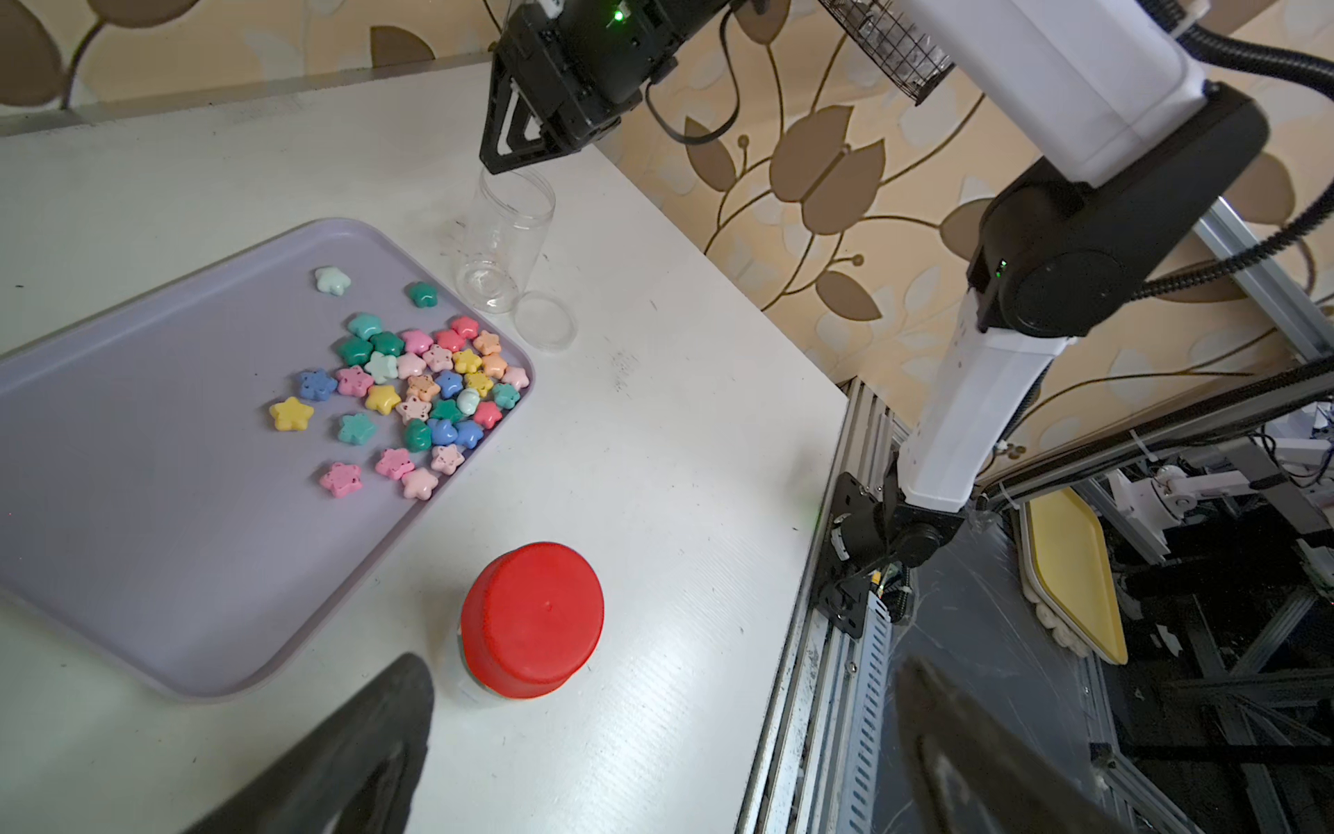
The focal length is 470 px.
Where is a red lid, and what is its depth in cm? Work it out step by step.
Position in the image: (530, 627)
Opposite edges: (482, 571), (579, 667)
Size in pixels = √((579 − 482)² + (667 − 571)²) = 136 px
True size ≈ 6.6 cm
Depth = focal length × true size ÷ size in pixels = 470 × 6.6 ÷ 136 = 22.8 cm
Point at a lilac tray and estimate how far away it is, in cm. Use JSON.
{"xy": [178, 540], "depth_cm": 27.0}
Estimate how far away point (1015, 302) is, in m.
0.30
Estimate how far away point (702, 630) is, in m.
0.42
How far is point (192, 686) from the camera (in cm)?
24.8
